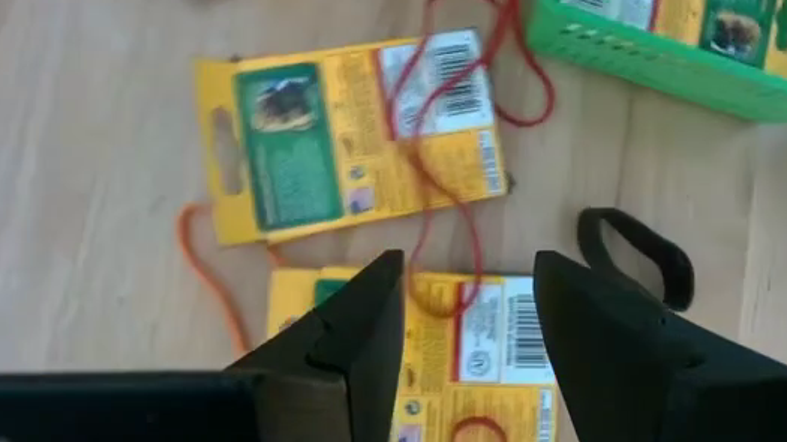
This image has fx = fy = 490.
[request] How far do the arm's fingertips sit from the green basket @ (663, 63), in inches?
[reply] 4.8
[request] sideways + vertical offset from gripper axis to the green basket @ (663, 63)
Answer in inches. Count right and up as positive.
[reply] 3.1, 1.4
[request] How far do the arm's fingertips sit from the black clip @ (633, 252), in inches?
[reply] 5.1
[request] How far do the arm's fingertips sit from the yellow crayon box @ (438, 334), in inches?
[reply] 3.3
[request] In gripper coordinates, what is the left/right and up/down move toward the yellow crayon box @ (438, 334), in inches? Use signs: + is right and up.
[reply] -0.2, -2.4
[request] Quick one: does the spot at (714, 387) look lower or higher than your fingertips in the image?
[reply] lower
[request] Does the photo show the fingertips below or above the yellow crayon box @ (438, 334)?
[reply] above
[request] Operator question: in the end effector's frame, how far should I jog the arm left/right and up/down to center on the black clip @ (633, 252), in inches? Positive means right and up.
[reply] 3.1, -1.8
